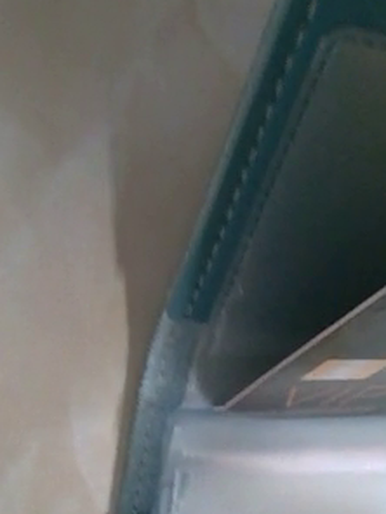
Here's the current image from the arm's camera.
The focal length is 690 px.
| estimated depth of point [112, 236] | 0.104 metres |
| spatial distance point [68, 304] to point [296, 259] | 0.037 metres |
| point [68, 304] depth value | 0.105 metres |
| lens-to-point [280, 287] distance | 0.112 metres |
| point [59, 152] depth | 0.099 metres |
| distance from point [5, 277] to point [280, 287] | 0.043 metres |
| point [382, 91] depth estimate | 0.107 metres |
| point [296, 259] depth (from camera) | 0.111 metres |
